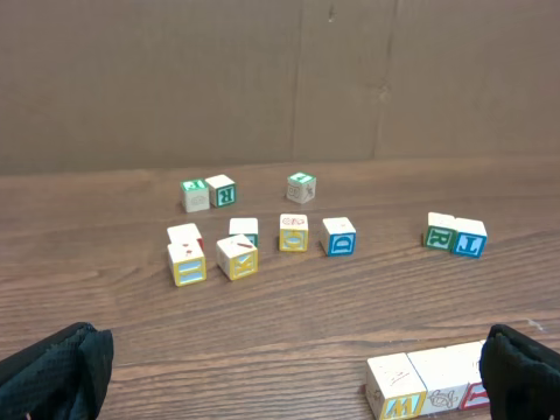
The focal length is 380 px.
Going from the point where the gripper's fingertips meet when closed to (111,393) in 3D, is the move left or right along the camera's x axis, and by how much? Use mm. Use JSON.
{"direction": "left", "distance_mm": 118}

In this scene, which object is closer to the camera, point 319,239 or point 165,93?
point 319,239

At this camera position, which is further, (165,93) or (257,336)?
(165,93)

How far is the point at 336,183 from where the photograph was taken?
1.907 feet

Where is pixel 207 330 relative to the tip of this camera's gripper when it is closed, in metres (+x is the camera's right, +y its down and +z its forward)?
(-0.061, 0.068, 0.224)

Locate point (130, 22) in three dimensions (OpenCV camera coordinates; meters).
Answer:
(-0.205, -0.257, 0.518)

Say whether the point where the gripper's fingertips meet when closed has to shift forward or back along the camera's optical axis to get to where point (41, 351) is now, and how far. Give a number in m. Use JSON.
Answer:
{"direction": "back", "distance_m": 0.021}

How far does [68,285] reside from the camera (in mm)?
361

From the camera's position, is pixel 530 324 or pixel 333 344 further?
pixel 530 324

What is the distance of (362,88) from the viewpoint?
61.2cm

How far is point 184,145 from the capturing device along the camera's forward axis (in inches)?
24.12

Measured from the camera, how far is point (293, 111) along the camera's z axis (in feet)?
2.012

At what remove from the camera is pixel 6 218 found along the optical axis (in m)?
0.462

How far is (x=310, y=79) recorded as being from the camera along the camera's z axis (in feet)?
1.943

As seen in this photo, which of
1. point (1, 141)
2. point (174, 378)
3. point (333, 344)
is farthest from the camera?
point (1, 141)

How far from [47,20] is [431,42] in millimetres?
558

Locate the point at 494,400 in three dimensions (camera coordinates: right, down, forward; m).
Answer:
(0.050, 0.045, 0.088)

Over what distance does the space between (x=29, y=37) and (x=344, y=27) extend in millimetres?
440

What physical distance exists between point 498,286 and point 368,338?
0.164 metres

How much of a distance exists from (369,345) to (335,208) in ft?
0.763

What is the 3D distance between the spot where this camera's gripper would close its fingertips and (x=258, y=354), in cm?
22.1

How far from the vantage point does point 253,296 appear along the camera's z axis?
0.356 meters

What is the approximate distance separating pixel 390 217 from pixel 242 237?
0.213 meters

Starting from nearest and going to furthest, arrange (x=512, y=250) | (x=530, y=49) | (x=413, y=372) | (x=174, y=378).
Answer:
1. (x=413, y=372)
2. (x=174, y=378)
3. (x=512, y=250)
4. (x=530, y=49)

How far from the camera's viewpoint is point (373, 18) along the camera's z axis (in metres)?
0.563

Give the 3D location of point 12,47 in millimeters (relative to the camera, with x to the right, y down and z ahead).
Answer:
(-364, -221, 513)

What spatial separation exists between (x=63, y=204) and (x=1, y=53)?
0.229 m
